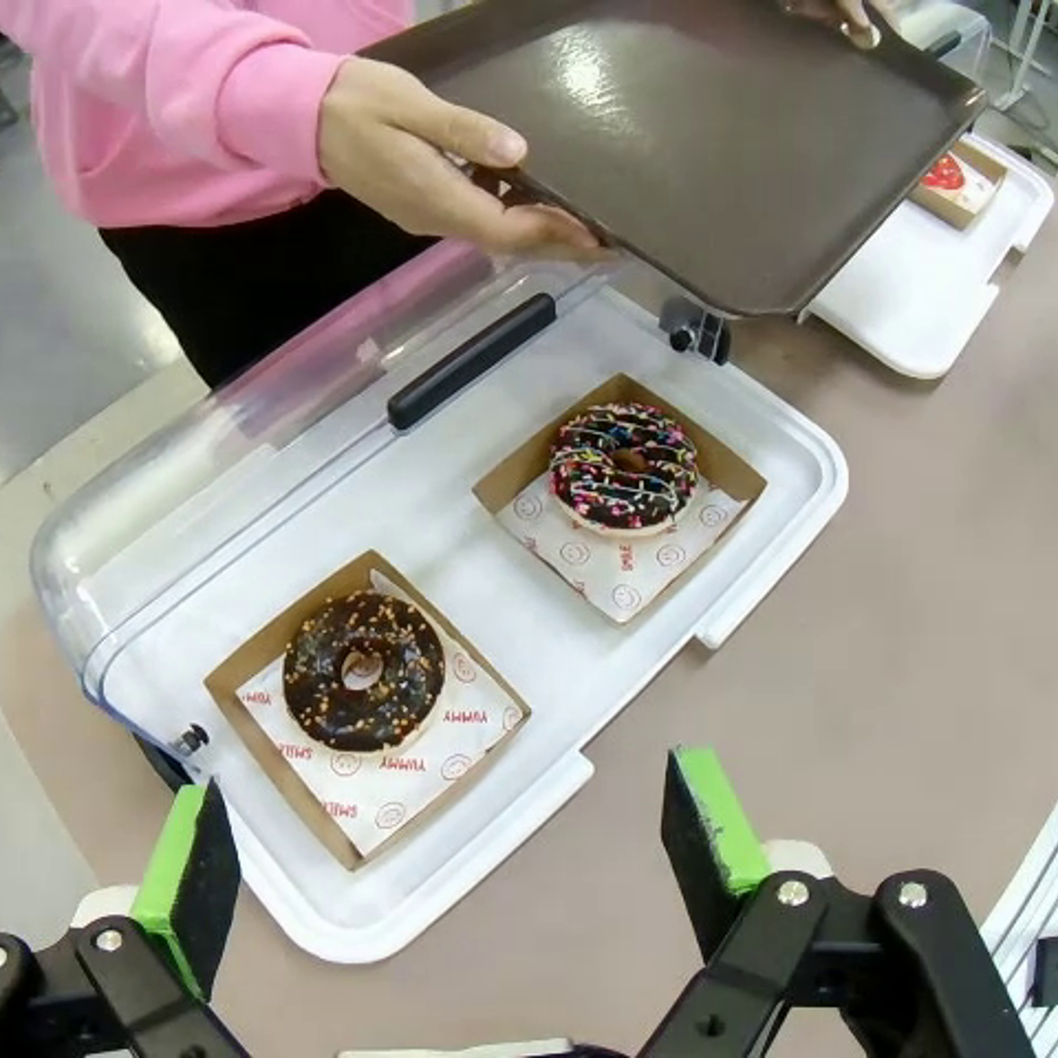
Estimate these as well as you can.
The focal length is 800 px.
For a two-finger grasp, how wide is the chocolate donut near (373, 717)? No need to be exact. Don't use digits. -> eighty-nine millimetres
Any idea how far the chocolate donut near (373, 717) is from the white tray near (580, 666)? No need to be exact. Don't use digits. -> one hundred twenty-four millimetres
